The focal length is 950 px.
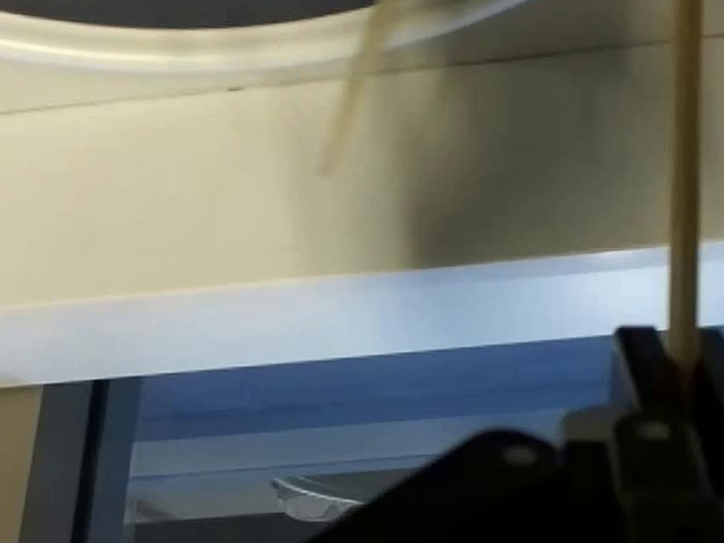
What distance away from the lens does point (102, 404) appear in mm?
601

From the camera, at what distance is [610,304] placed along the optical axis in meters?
0.425

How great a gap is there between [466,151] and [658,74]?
0.092 metres

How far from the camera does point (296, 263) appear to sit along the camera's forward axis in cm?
41.7

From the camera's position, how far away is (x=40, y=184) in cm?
46.4

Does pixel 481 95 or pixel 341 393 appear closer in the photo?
pixel 481 95

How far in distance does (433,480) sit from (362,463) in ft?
1.861

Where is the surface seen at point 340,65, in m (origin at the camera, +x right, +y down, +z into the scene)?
(-0.008, -0.092, 0.430)

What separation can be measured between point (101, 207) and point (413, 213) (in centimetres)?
14.4

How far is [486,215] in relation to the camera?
0.404 m

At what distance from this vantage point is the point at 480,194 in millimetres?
408

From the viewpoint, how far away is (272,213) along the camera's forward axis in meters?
0.428

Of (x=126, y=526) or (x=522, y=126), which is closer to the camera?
(x=522, y=126)

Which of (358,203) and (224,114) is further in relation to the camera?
(224,114)

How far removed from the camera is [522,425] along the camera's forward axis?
23.64 inches

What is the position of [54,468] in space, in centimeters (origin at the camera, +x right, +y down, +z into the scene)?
(-16.7, 10.9, 55.1)

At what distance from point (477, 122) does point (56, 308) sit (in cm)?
20.4

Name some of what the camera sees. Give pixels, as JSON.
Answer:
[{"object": "held stirrer", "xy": [685, 119]}]
